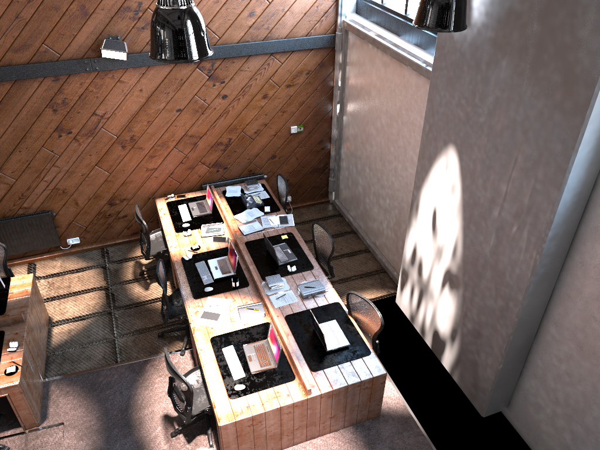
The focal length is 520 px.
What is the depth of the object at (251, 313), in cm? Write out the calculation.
Opposite edges: (238, 311), (264, 311)
Physical size ≈ 30.3 cm
Apparent size = 264 - 238 = 26 px
Distance from the camera = focal length · physical size / apparent size = 520 · 30.3 / 26 = 606.0 cm
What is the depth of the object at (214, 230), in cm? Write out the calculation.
Opposite edges: (200, 231), (224, 228)
Physical size ≈ 32.3 cm
Apparent size = √((224 - 200)² + (231 - 228)²) = 24 px
Distance from the camera = focal length · physical size / apparent size = 520 · 32.3 / 24 = 699.8 cm
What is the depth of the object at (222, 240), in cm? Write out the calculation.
Opposite edges: (212, 238), (230, 240)
Physical size ≈ 23.6 cm
Apparent size = √((230 - 212)² + (240 - 238)²) = 18 px
Distance from the camera = focal length · physical size / apparent size = 520 · 23.6 / 18 = 681.8 cm
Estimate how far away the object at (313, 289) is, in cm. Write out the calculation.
Opposite edges: (299, 293), (323, 284)
Physical size ≈ 30.8 cm
Apparent size = √((323 - 299)² + (293 - 284)²) = 26 px
Distance from the camera = focal length · physical size / apparent size = 520 · 30.8 / 26 = 616.0 cm
